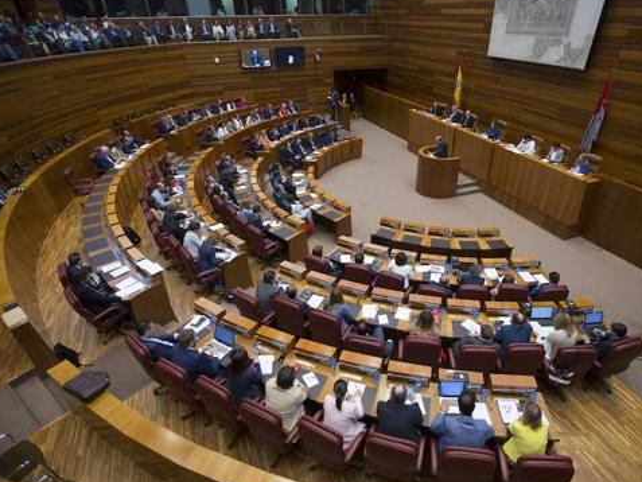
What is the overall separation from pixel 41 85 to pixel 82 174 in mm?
1994

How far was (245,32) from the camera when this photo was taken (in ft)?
48.6

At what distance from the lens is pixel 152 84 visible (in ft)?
42.2

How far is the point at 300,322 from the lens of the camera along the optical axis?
4.76 m

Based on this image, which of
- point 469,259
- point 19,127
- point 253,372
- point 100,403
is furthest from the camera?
point 19,127

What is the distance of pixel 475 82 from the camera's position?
38.5 feet

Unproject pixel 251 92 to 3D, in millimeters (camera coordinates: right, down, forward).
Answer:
(-2576, -5609, 15330)

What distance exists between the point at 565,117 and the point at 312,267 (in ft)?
24.2

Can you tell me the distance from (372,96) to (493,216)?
9.04 meters

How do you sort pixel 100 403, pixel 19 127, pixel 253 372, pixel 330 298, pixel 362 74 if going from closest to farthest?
pixel 100 403 → pixel 253 372 → pixel 330 298 → pixel 19 127 → pixel 362 74

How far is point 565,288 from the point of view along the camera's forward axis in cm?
518

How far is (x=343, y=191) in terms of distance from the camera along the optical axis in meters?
10.2

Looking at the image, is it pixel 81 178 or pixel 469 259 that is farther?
pixel 81 178

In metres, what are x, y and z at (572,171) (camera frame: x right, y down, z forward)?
(5.10, -1.40, 7.66)

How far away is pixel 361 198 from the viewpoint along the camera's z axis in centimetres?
978

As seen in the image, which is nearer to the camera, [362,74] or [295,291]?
[295,291]

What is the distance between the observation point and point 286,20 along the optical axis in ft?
49.8

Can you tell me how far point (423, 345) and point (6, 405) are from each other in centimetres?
379

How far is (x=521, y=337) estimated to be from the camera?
4.16 meters

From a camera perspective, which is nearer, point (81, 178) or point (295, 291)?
point (295, 291)

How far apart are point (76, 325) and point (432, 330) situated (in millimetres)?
4555

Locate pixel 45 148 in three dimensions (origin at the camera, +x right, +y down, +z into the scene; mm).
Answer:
(-5796, -1958, 9017)

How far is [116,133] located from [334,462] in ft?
34.5
